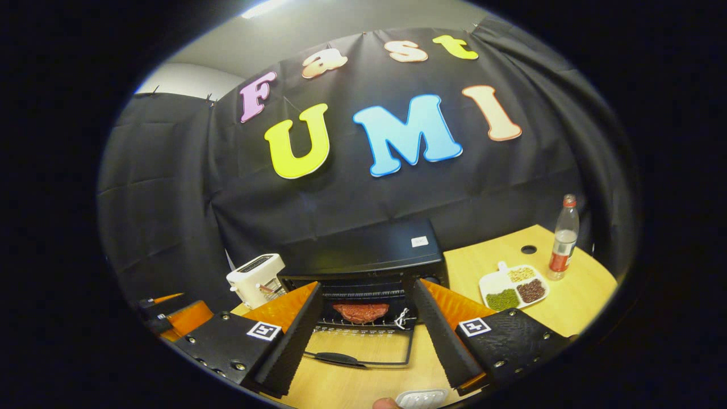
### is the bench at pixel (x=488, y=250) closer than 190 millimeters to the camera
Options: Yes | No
No

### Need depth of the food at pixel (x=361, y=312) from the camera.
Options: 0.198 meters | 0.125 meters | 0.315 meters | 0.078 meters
0.315 meters

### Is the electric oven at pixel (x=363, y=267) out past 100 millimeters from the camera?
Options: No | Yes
Yes

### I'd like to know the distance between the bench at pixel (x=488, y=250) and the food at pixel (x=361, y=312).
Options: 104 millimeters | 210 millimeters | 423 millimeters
423 millimeters

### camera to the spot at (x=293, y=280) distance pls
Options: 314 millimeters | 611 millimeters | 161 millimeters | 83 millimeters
314 millimeters

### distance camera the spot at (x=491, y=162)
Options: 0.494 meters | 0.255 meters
0.494 meters

